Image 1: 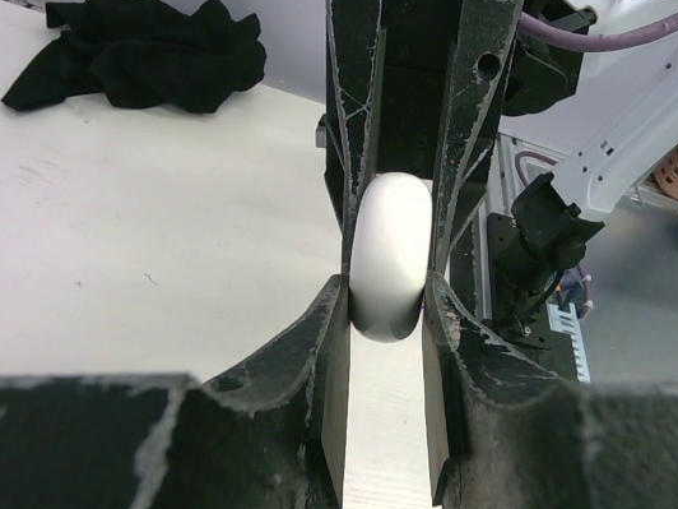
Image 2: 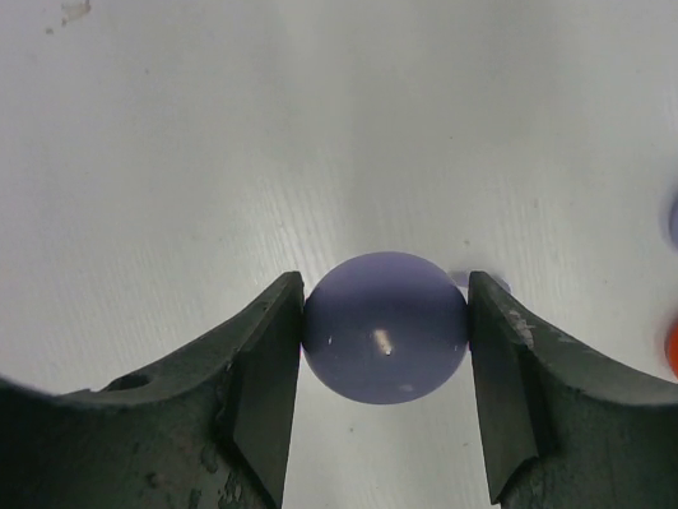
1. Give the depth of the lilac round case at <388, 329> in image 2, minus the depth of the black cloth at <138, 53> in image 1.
-0.444 m
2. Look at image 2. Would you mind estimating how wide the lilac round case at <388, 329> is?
around 0.044 m
